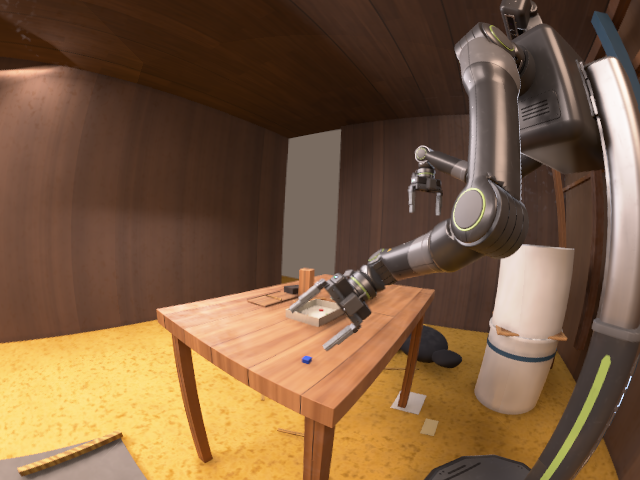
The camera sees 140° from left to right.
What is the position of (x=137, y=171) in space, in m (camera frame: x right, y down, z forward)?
(-1.789, -0.671, 2.069)

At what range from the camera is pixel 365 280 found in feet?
1.738

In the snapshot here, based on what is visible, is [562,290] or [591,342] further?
[562,290]

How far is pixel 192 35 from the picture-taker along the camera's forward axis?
53.33 inches

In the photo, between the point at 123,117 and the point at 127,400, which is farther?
the point at 123,117

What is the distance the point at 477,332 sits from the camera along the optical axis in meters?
2.403

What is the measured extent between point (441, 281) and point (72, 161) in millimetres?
3892

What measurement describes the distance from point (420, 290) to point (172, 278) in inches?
96.57

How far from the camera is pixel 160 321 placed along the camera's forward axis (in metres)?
0.740

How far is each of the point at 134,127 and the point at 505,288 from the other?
3291 mm

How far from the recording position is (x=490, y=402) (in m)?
1.150

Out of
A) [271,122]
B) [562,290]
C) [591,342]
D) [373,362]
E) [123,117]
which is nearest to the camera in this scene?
[591,342]

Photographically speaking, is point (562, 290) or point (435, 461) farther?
point (562, 290)

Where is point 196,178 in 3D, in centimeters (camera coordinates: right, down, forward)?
(-139.6, -69.5, 267.5)

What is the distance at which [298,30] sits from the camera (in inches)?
56.24

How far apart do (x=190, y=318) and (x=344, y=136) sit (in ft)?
10.306

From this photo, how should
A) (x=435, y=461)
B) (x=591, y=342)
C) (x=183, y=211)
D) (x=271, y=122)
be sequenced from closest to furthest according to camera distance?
(x=591, y=342)
(x=435, y=461)
(x=183, y=211)
(x=271, y=122)

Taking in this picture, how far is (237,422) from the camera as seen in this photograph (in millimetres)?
1115

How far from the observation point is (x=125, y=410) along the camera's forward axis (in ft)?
3.118

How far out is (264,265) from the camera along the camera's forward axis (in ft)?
12.220

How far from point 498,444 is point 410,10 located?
253.0 cm

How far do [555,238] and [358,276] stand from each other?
2.770m

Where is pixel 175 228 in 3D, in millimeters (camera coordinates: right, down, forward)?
(-1549, -123, 2509)
